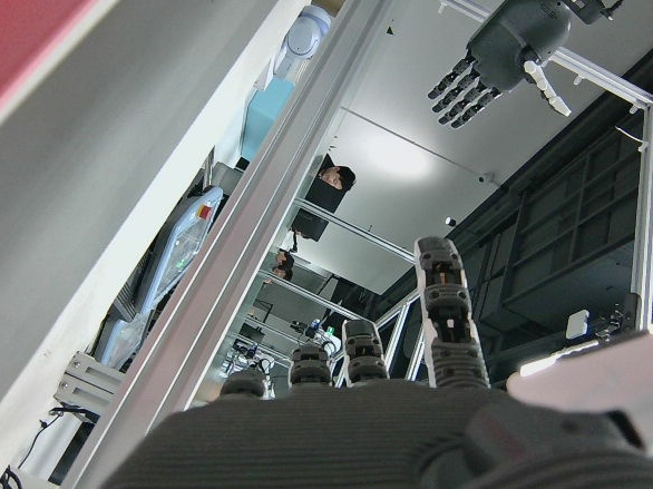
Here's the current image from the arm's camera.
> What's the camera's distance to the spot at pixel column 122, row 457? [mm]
Approximately 280 mm.
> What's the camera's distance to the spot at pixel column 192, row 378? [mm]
Around 308 mm.
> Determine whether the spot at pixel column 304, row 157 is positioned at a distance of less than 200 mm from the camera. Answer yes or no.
no
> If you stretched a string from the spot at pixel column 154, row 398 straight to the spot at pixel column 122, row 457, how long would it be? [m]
roughly 0.034 m
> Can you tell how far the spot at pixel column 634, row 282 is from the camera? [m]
Maybe 1.028 m.
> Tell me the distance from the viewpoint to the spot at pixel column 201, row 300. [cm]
Estimated at 32.7 cm.
